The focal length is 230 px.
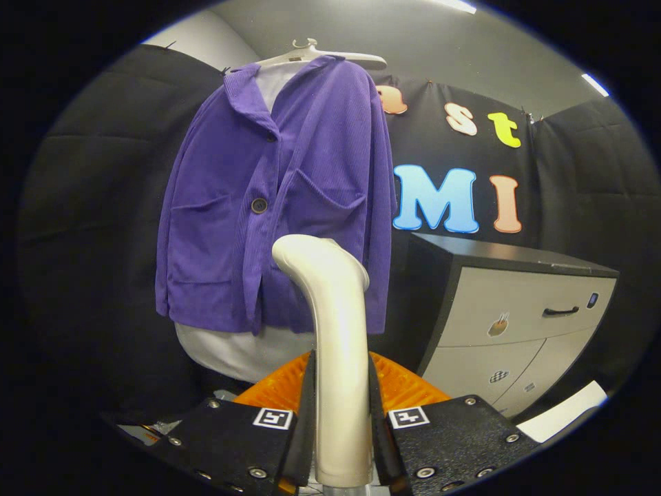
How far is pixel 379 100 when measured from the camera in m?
0.303

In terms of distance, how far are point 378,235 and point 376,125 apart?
0.199 metres

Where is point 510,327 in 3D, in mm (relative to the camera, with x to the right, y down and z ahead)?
(283, 141, 250)

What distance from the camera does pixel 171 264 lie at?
310 millimetres

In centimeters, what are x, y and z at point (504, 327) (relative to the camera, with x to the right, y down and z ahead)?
(26.9, 13.9, 25.2)

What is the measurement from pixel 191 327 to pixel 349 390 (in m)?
0.337

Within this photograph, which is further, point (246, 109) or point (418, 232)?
point (418, 232)

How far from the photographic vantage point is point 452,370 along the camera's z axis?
27.6 centimetres

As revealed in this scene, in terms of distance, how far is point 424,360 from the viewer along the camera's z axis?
28.4 cm

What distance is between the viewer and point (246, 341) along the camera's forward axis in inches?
11.64

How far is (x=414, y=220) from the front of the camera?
81.6cm

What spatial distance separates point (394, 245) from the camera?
2.725ft

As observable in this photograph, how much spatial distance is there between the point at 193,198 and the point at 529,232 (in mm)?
1205

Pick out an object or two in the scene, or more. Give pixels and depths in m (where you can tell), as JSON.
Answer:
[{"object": "purple corduroy jacket", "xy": [279, 200], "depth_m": 0.267}, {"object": "white hanger", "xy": [320, 56]}, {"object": "cream-white garment steamer", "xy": [333, 330], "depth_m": 0.120}]

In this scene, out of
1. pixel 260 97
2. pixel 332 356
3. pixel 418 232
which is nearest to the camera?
pixel 332 356

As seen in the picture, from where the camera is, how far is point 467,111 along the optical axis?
2.532 ft

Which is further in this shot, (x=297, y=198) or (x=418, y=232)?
(x=418, y=232)

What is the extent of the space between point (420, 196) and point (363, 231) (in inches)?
25.24
